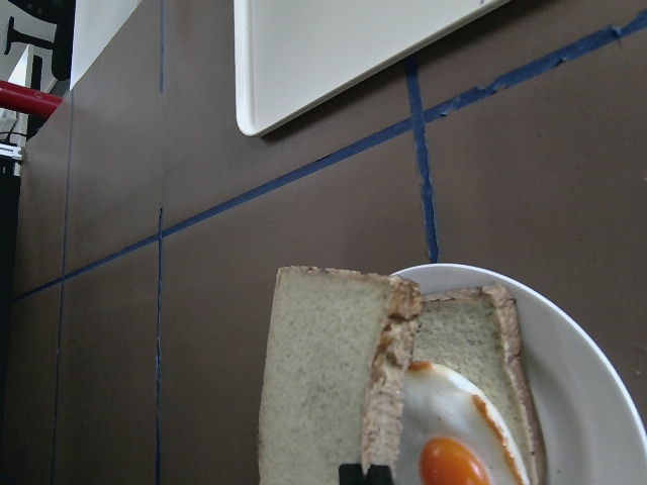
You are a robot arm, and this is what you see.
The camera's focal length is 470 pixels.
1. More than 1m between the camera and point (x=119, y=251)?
No.
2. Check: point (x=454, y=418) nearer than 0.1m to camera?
No.
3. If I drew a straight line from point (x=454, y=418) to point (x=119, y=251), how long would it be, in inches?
23.9in.
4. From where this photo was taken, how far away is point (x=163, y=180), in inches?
24.6in.
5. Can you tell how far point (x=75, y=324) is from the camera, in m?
0.816m.
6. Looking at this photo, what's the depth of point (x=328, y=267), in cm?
38.7cm.
